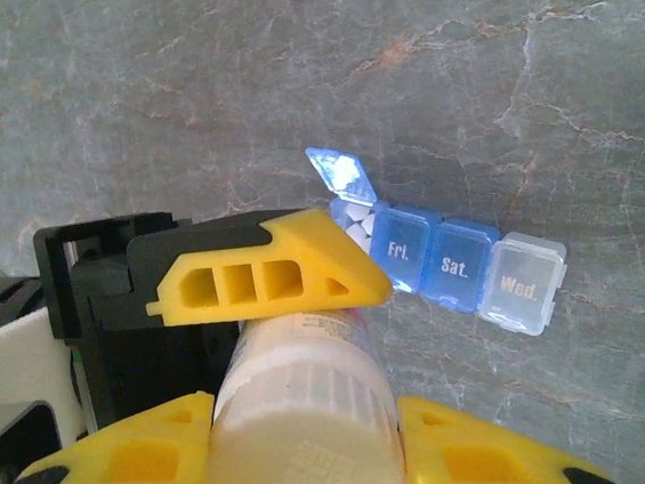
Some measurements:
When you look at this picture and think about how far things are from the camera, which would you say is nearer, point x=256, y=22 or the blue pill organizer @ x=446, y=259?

The blue pill organizer @ x=446, y=259

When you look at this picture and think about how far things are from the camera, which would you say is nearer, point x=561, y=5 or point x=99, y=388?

Point x=99, y=388

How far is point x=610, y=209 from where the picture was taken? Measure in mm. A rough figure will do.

Approximately 188 millimetres

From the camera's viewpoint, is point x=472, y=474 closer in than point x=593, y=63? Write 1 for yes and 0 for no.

1

